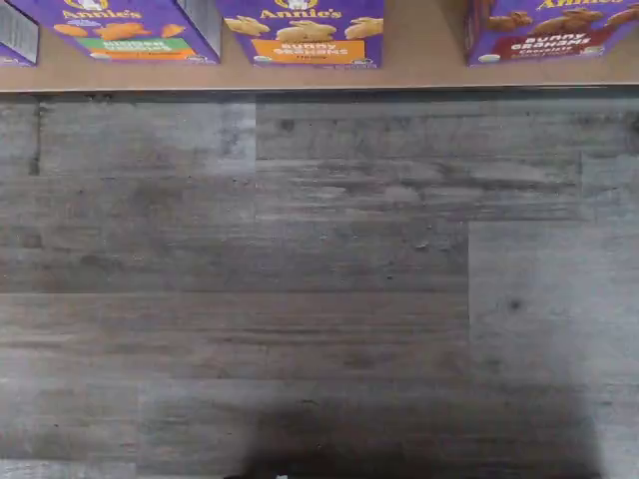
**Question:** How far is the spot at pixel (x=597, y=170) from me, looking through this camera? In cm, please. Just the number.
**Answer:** 68.2

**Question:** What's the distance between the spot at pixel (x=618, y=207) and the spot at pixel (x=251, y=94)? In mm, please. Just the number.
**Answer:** 440

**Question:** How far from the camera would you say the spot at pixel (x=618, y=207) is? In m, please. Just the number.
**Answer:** 0.679

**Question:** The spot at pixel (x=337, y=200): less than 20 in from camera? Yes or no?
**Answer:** No.

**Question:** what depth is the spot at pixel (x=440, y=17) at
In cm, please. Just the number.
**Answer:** 63.3

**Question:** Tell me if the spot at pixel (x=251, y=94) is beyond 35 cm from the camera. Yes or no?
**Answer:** Yes.

